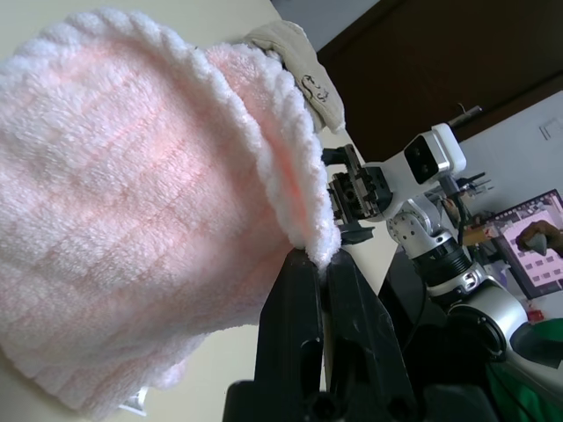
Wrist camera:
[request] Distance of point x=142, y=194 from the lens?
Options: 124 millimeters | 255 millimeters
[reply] 124 millimeters
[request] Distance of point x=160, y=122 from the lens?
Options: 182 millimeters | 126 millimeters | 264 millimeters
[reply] 126 millimeters
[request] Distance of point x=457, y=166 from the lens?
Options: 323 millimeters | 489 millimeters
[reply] 323 millimeters
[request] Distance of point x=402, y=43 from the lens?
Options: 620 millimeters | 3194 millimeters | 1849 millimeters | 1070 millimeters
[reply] 1849 millimeters
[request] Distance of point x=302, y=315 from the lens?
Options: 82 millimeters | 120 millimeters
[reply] 82 millimeters
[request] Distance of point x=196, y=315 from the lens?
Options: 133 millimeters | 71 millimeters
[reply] 133 millimeters
